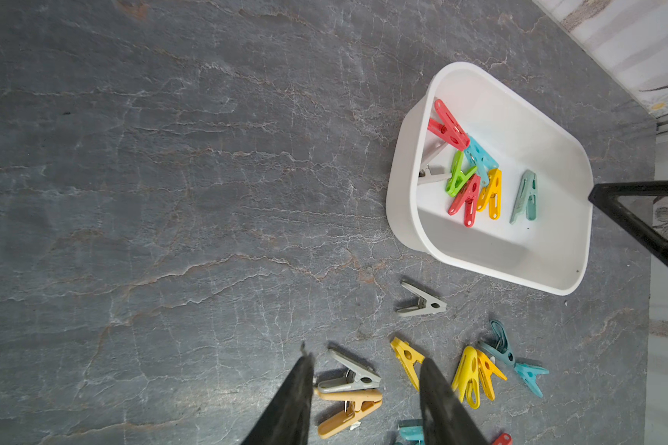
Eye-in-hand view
[request] From the camera's perspective, if the gripper moves sideways to knock the teal clothespin at <525, 203> aside, is the gripper side closest to the teal clothespin at <525, 203> its left or right?
[reply] right
[request] Which word, right or left, makes 'the teal clothespin at <525, 203> is not to the ___ of the gripper' false from the camera's view?
[reply] right
[request] If the red clothespin at <449, 131> were slid sideways to the nearer side edge of the photo, which edge would it reach, left or right?
[reply] right
[request] If this photo were flipped vertically, would the grey clothespin at <429, 306> appear on the right or left side of the gripper?
[reply] right
